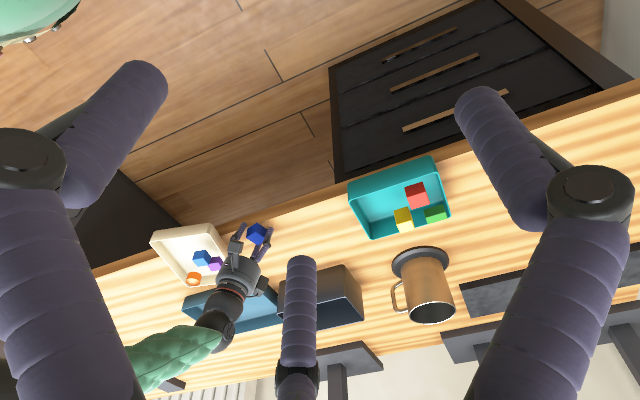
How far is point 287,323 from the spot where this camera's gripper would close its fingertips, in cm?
6.4

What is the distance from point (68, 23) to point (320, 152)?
1.02 meters

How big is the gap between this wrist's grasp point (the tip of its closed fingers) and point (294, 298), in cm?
5.7

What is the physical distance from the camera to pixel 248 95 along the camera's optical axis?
1406mm

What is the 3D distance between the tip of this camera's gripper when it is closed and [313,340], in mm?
68

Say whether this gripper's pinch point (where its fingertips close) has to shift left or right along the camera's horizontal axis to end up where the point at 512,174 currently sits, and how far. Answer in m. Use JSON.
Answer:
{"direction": "right", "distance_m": 0.048}

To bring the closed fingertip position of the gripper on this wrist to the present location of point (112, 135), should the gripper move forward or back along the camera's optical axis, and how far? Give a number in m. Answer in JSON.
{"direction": "back", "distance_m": 0.050}

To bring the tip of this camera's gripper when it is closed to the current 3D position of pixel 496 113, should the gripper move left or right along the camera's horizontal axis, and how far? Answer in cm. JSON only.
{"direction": "right", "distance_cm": 5.1}

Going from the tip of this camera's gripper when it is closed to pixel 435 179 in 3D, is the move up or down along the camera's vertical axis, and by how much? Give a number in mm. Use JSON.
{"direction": "up", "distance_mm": 30}

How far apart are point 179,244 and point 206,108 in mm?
753

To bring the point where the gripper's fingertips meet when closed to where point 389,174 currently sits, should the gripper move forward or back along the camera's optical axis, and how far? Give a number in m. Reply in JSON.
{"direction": "forward", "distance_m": 0.571}

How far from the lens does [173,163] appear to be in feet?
5.38

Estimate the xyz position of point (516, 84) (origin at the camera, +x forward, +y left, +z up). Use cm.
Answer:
(81.0, -44.7, 26.2)

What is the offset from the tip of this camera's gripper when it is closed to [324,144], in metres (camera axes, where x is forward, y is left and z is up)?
(1.445, -0.024, 0.233)

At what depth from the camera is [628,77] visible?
0.67 meters

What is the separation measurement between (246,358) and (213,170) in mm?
835

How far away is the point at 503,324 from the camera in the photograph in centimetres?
6.3

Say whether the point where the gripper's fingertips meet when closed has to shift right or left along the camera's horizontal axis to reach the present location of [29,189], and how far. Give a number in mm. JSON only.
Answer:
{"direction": "left", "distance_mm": 46}

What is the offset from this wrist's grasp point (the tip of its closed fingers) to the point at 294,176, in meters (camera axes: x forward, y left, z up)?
(1.573, 0.118, 0.100)

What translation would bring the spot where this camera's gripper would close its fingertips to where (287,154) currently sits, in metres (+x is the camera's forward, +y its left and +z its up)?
(1.481, 0.143, 0.193)
